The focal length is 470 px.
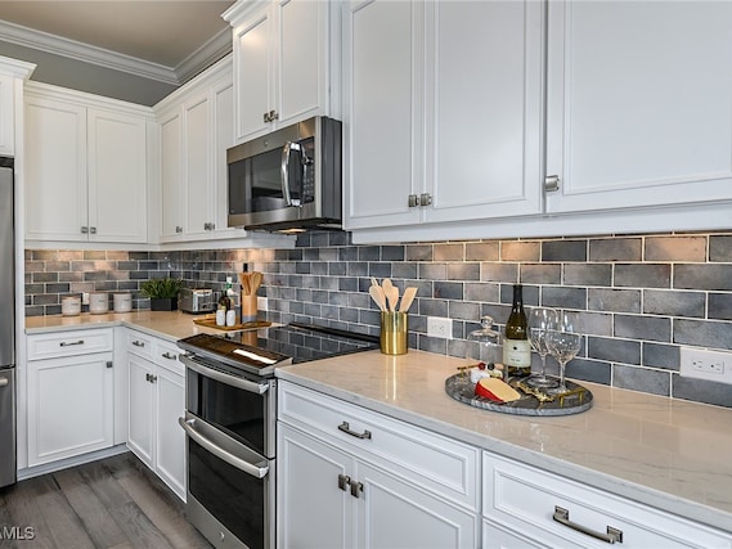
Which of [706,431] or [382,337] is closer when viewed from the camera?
[706,431]

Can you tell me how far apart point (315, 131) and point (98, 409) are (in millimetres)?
2372

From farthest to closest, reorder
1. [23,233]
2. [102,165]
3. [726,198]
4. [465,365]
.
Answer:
[102,165] → [23,233] → [465,365] → [726,198]

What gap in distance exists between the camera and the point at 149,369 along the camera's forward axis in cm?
272

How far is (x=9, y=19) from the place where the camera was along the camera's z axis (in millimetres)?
3081

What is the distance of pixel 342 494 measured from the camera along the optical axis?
149 centimetres

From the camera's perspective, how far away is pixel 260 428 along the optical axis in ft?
5.87

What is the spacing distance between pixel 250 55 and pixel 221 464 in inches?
75.9

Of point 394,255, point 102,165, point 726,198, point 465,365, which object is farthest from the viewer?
point 102,165

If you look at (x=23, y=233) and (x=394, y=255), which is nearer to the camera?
(x=394, y=255)

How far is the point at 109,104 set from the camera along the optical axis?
10.7ft

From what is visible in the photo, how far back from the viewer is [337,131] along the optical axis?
1899mm

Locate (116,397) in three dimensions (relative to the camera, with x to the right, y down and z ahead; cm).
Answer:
(-163, 81, 304)

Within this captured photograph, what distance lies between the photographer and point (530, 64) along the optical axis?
51.5 inches

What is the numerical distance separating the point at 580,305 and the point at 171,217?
110 inches

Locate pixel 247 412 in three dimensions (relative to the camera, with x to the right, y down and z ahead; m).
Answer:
(-0.47, 0.55, 1.85)

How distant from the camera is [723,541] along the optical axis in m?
0.78

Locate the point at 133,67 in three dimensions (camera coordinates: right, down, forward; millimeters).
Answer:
(-1864, -1657, 3711)

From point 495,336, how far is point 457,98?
79 cm

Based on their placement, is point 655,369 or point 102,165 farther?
point 102,165

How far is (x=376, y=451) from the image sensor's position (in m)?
1.38

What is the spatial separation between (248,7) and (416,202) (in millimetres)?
1451

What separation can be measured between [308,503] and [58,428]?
81.9 inches
